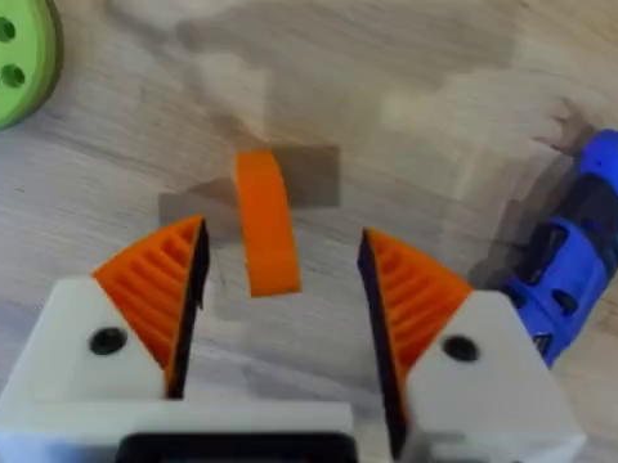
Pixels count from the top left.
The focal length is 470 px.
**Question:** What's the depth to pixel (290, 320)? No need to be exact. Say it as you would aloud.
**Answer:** eleven inches

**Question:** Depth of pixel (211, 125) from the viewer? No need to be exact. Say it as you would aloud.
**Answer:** nine inches

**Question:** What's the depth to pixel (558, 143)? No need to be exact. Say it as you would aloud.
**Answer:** eleven inches

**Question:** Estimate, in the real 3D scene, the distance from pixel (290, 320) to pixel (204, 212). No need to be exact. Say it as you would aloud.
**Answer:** three inches

